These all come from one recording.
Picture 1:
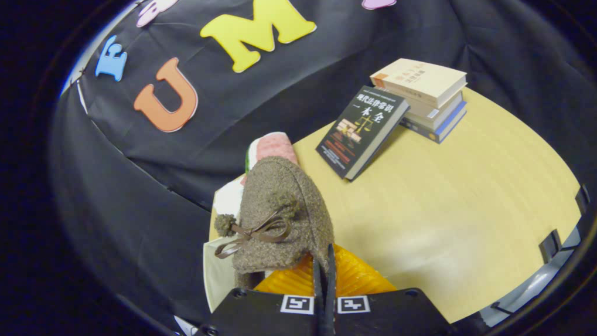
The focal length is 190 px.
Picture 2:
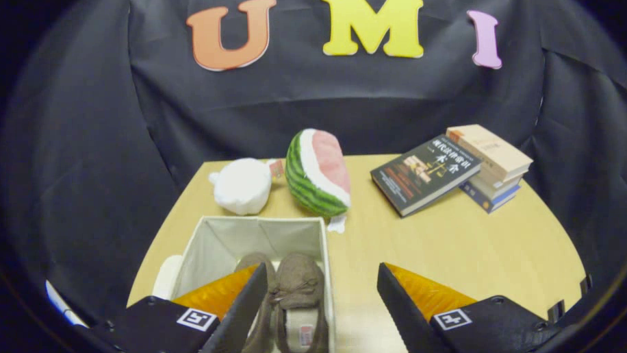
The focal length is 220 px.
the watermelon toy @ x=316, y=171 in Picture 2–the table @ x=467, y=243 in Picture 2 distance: 15 inches
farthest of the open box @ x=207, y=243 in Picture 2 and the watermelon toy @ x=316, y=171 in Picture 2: The watermelon toy
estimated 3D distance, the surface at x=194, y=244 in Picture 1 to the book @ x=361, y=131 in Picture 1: 44 inches
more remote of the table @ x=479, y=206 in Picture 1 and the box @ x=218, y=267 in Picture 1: The box
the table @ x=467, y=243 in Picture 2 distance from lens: 15 inches
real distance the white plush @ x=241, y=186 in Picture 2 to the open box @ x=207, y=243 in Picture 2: 8 inches
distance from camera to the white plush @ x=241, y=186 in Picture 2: 19 inches
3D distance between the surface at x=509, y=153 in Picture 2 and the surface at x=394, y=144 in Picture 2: 17 inches
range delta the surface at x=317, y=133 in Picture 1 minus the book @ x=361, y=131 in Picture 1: 9 inches
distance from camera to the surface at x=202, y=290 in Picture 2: 4 inches
